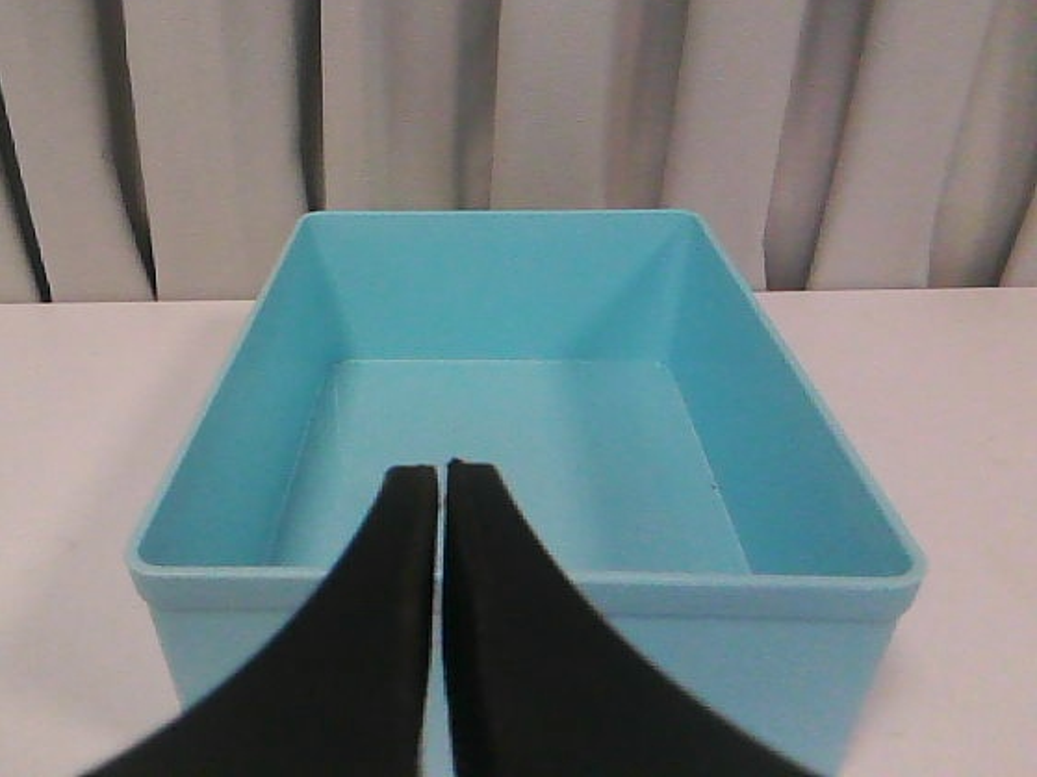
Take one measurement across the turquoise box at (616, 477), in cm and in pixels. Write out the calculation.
True size ≈ 24.5 cm
Edge pixels: (191, 433), (891, 506)
Apparent size = √((891 - 191)² + (506 - 433)²) = 704 px
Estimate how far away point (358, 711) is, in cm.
6.4
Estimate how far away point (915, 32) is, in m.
0.59
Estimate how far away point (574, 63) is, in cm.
59.5
